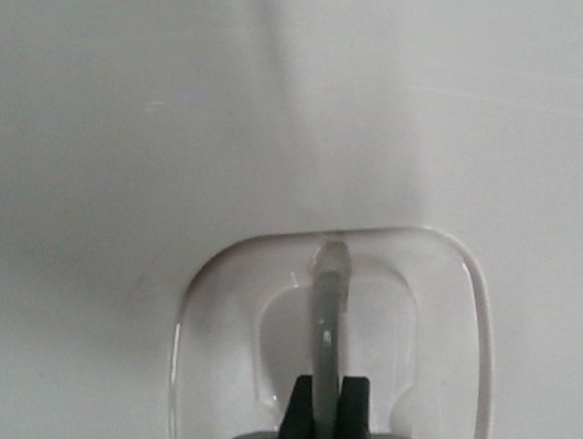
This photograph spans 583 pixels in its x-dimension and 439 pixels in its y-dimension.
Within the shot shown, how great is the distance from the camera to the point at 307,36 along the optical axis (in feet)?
0.617

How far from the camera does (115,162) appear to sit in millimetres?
193

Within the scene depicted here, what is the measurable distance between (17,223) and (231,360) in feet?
0.271

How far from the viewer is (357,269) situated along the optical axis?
0.210 metres

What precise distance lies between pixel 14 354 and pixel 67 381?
19 millimetres

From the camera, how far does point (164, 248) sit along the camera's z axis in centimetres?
20.2

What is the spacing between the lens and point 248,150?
19.7 cm

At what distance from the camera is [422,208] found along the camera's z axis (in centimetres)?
21.1

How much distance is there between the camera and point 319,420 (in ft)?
0.493

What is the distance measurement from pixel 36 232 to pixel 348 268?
0.102 m

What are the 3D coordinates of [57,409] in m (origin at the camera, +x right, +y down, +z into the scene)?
(-0.079, 0.065, 0.208)

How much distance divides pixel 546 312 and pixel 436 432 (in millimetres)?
66

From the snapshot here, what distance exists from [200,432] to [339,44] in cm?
14.4

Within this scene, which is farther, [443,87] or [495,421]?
[495,421]

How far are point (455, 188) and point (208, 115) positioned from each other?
0.092 m

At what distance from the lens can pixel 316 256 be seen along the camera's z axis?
206 millimetres

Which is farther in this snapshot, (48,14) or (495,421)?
(495,421)

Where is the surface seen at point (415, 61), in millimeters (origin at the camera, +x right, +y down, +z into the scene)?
(43, -54, 195)

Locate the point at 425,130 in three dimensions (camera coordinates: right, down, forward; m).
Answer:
(0.048, -0.032, 0.202)

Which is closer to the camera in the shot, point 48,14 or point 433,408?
point 48,14

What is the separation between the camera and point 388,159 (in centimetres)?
20.3
